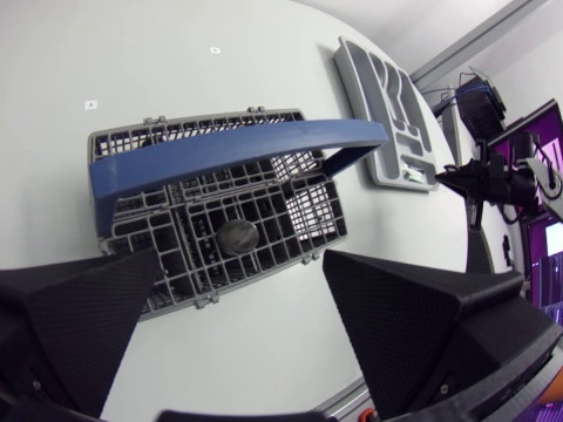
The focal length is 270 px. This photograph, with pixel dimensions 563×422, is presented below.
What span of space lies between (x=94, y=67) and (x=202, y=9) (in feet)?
0.864

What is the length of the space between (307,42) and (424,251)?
555 millimetres

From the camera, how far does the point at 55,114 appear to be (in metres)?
0.236

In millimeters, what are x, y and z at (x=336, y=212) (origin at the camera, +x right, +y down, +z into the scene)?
(57, 2, 274)

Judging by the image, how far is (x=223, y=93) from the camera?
377mm

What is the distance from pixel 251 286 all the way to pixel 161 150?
0.261 metres

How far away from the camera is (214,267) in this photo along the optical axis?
215mm

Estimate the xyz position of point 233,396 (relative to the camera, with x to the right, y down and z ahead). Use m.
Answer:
(-0.051, 0.243, 0.280)

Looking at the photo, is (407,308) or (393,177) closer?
(407,308)

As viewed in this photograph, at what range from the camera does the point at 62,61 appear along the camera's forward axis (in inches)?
9.70

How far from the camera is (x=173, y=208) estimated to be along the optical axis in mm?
191

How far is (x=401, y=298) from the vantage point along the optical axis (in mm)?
68

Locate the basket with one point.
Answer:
(217, 223)

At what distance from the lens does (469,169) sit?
37.2 centimetres

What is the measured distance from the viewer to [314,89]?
0.490m

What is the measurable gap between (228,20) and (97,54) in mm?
273

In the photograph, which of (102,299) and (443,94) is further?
(443,94)
